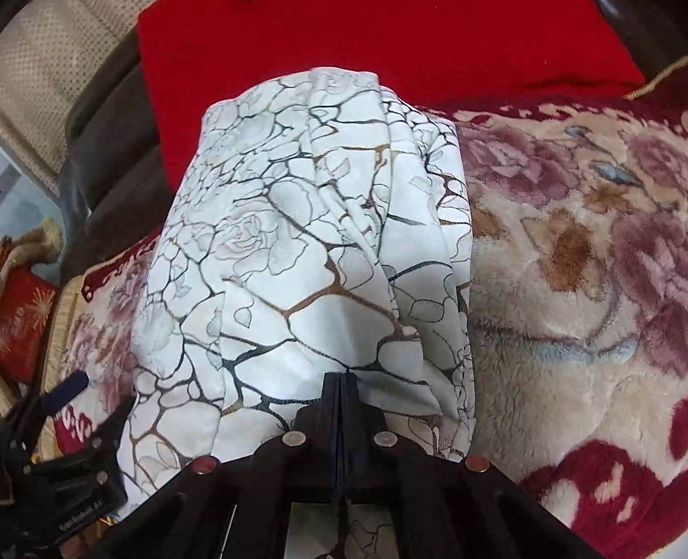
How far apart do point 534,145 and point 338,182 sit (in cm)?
19.5

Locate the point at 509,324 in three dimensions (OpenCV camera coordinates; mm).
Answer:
(75, 19, 115)

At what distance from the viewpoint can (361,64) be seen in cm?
31.6

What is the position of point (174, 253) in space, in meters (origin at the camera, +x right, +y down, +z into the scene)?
(-0.097, -0.017, 0.146)

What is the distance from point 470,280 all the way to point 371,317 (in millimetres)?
60

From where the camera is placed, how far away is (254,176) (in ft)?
0.486

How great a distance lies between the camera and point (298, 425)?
0.079 metres

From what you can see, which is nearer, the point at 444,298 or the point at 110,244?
the point at 444,298

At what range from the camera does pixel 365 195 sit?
12.6 cm

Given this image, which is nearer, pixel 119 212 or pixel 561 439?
pixel 561 439

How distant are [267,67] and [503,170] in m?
0.368

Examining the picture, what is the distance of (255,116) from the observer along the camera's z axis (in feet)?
0.580

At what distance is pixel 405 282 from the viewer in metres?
0.112

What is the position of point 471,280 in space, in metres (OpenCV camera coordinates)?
(0.061, 0.000, 0.130)

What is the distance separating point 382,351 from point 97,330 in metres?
0.528

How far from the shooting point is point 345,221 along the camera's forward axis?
0.389 feet

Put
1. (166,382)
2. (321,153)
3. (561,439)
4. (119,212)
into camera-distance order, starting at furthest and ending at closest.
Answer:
(119,212) → (321,153) → (166,382) → (561,439)

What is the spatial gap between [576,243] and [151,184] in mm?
615

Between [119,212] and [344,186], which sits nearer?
[344,186]

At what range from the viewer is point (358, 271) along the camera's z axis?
0.108m

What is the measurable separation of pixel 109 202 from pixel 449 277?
73.5cm

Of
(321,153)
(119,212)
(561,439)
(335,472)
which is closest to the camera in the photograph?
(335,472)

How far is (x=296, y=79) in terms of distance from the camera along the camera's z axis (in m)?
0.175
